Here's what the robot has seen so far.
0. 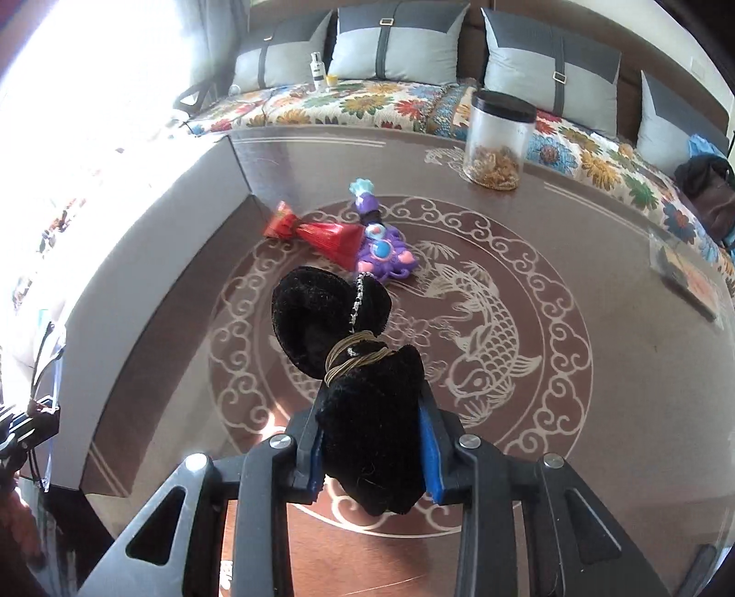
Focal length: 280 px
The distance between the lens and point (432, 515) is 155 mm.
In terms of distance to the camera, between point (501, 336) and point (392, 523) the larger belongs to point (501, 336).
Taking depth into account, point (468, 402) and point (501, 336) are 63 mm apart.
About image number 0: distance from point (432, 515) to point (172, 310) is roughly 315 mm
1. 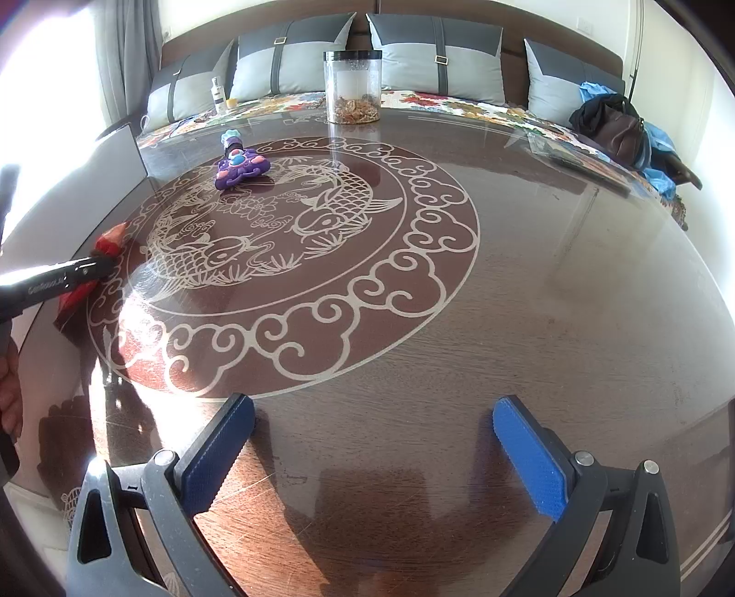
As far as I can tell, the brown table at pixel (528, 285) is 154 mm from the camera.
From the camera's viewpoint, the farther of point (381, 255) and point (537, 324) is point (381, 255).
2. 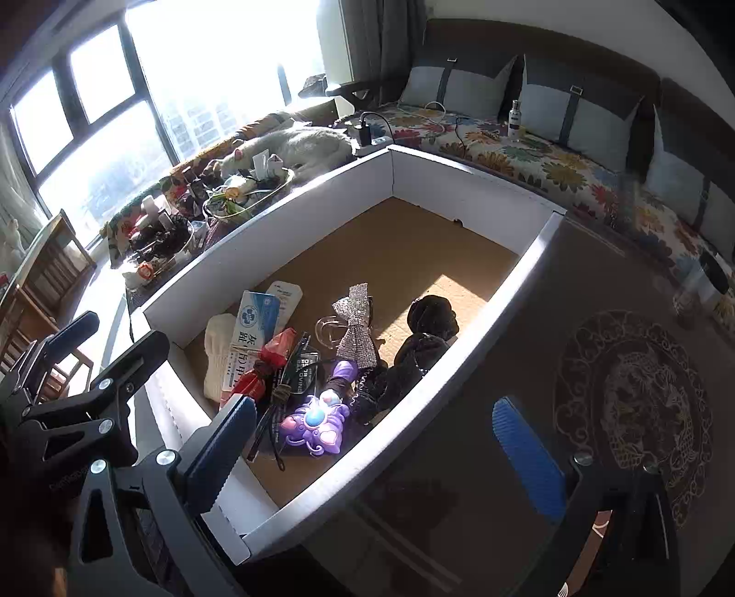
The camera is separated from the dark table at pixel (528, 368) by 277 mm.
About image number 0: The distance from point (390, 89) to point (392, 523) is 1083 mm.
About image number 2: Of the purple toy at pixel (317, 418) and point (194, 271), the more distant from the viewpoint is point (194, 271).
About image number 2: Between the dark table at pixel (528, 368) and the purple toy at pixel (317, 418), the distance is 228 mm.
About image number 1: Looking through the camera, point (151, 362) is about 122 mm away.
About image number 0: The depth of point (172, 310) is 258 mm.
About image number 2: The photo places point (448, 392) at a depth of 254 mm.
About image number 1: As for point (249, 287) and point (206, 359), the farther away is point (249, 287).
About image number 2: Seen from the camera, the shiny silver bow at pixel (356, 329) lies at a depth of 271 mm.
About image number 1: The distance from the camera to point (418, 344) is 131 mm.
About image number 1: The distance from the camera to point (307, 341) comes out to 132 mm.
